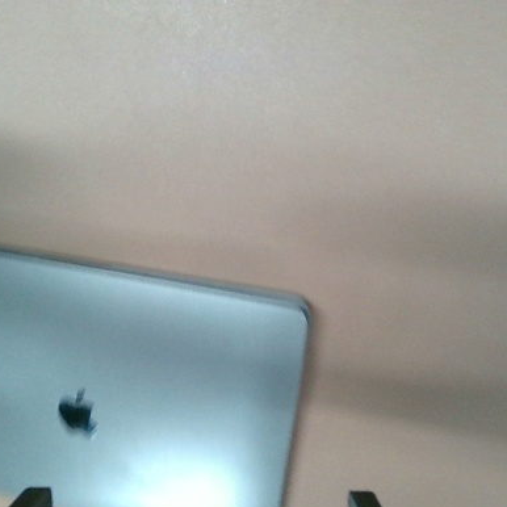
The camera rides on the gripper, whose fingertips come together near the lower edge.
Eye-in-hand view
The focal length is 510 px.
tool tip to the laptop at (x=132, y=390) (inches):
7.3
